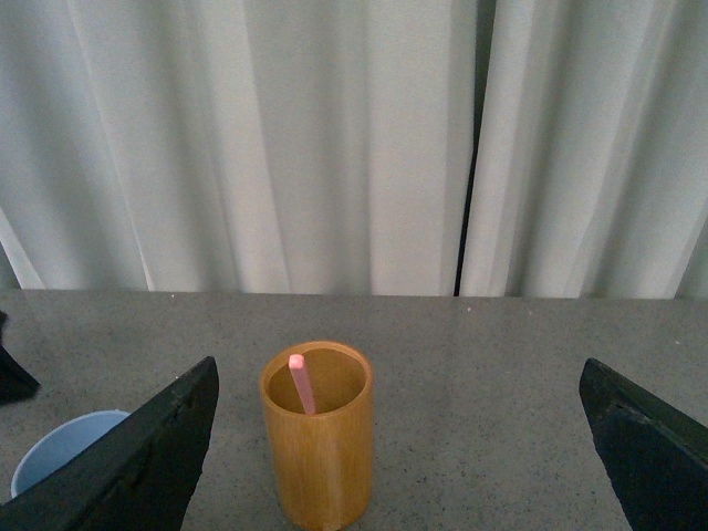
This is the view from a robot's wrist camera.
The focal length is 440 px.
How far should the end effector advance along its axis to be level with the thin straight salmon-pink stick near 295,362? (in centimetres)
About 8.4 cm.

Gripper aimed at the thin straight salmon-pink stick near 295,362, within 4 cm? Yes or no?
No.

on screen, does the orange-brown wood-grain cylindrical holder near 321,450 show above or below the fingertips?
Below.

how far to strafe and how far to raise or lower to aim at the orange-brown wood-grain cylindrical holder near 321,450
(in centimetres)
3.1 cm to the left, then 18.3 cm down.

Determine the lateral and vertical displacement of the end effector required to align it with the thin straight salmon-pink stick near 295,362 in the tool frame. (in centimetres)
3.6 cm to the left, then 7.2 cm down.

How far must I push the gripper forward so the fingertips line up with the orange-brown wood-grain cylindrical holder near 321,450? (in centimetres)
About 12.0 cm.

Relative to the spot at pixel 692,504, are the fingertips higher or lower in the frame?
Higher.

